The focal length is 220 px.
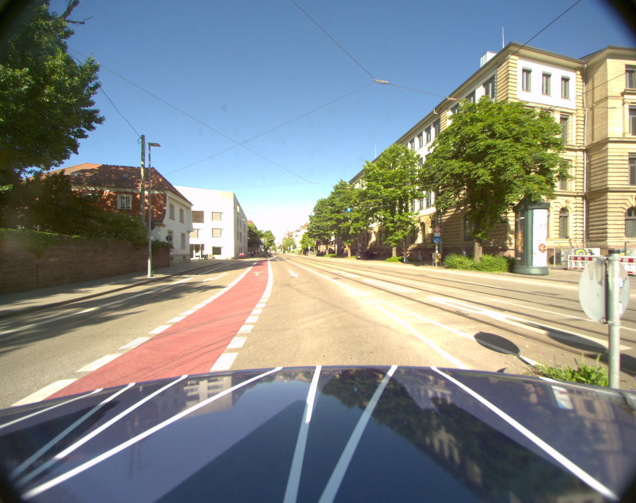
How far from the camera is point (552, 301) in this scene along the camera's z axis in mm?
7152

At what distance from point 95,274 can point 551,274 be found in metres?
27.6

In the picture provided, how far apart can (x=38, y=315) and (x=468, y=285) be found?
52.6ft

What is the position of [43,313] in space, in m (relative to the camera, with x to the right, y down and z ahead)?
(-8.77, 1.87, 7.10)

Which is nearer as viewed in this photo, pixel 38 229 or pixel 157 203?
pixel 38 229

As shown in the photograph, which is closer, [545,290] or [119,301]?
[119,301]

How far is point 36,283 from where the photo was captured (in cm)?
959

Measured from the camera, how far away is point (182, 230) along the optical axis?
2833 centimetres

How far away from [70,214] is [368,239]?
44849mm

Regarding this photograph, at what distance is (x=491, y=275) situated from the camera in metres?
15.1

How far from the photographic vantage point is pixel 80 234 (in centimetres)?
1271

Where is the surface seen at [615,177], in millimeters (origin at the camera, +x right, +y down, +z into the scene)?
(26795, -6933, 20221)

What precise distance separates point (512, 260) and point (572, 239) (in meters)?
12.6

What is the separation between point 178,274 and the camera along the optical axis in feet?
56.7

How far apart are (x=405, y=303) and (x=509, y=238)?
64.8 ft

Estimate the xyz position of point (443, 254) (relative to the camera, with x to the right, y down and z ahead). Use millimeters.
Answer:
(15148, 95, 27160)

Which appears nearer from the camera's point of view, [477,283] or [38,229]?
[477,283]

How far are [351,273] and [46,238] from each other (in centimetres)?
1569

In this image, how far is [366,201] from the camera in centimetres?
2832

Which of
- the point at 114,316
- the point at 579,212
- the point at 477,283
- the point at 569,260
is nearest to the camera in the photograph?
the point at 114,316

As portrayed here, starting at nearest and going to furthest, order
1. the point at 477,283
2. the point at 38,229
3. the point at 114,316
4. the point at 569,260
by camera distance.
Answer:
the point at 114,316
the point at 477,283
the point at 38,229
the point at 569,260

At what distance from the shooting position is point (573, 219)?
22.0 m

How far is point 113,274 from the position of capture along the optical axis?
14.3 meters
